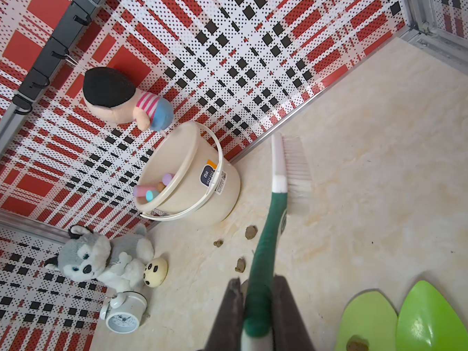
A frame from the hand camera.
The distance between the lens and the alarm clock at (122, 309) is 544 millimetres.
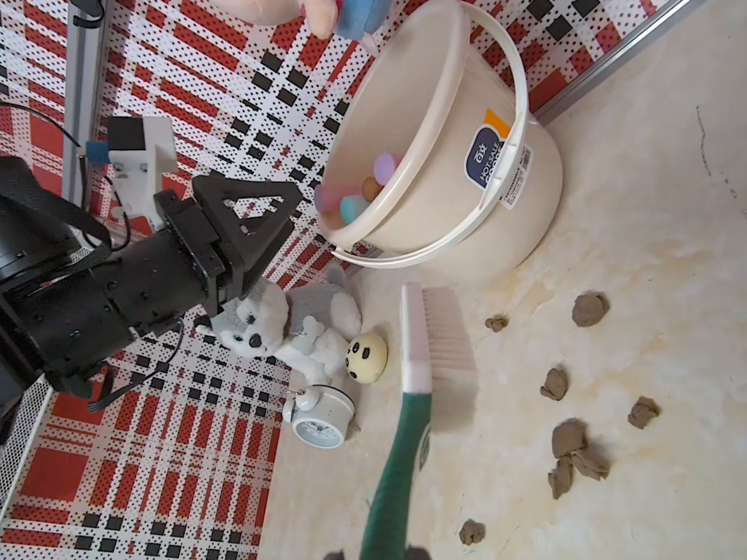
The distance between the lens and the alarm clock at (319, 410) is 578 millimetres.
